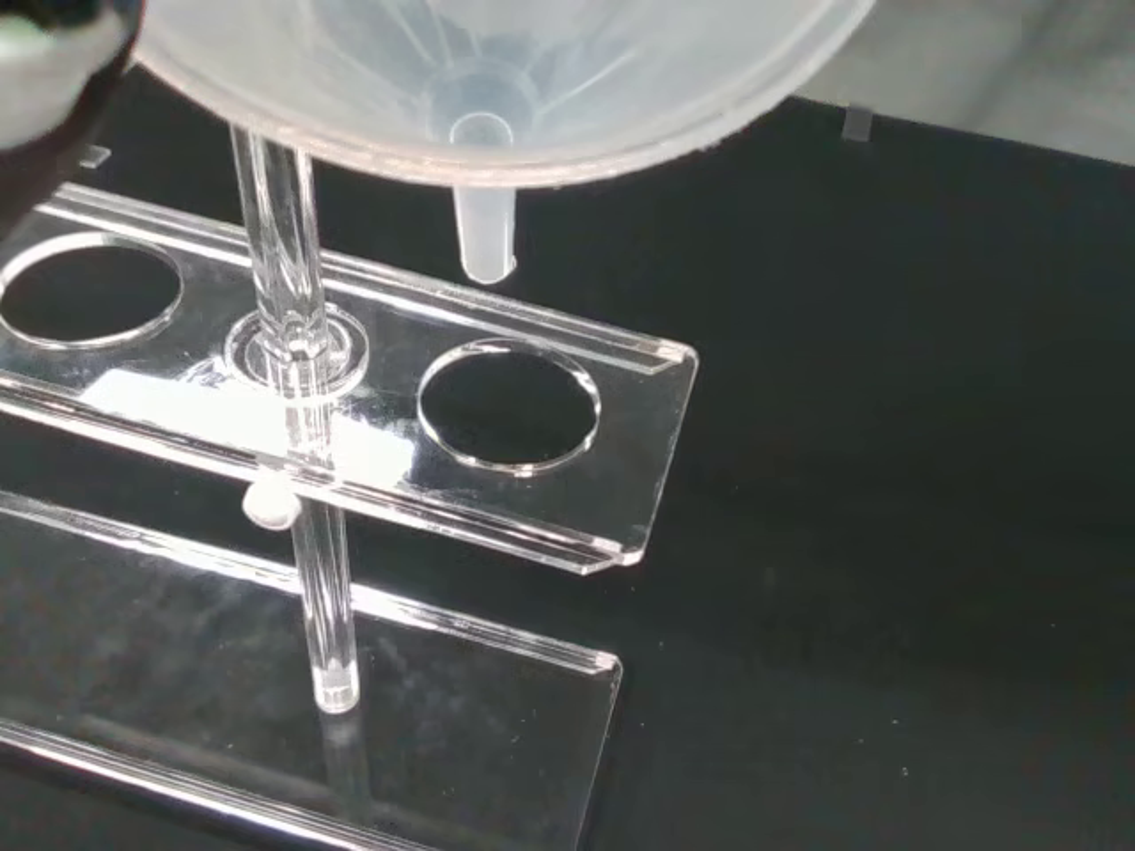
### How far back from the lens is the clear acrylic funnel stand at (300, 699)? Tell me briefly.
It's 40.3 cm away.

